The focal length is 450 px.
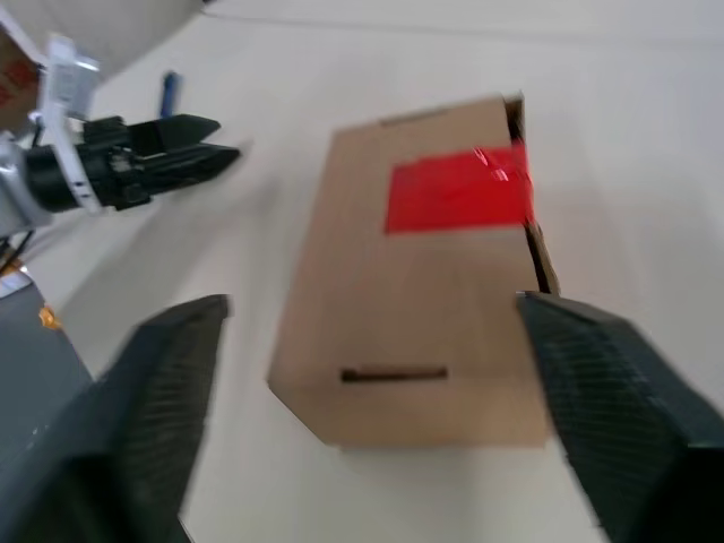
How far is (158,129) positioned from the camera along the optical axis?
1.083 feet

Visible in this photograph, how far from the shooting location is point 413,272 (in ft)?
0.53

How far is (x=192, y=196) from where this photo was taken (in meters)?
0.38

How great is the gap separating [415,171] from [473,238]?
53mm

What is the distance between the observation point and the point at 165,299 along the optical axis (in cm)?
30.2

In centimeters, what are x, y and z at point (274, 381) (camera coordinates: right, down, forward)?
(-2.8, 3.8, 15.4)

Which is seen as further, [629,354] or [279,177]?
[279,177]

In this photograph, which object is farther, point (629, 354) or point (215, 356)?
point (215, 356)

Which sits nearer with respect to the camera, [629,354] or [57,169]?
[629,354]

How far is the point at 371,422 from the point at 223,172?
0.942 feet

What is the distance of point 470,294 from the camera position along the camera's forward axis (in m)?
0.15

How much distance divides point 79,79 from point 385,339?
285 millimetres

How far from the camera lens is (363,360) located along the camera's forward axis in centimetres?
14.5

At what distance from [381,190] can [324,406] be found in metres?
0.10

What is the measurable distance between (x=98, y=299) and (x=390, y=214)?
25.4cm

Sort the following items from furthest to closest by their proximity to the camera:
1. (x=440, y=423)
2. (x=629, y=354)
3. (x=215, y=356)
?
(x=440, y=423)
(x=215, y=356)
(x=629, y=354)

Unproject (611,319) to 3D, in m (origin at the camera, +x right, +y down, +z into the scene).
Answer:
(0.043, 0.008, 0.075)

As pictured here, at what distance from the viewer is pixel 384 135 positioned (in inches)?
9.11

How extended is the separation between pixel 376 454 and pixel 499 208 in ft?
0.36

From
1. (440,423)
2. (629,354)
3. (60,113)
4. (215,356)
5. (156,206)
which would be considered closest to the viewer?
(629,354)

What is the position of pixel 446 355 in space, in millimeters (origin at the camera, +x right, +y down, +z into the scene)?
(27, 26, 135)

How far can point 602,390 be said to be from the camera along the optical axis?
0.07 meters

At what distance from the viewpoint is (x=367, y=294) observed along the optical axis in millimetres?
164
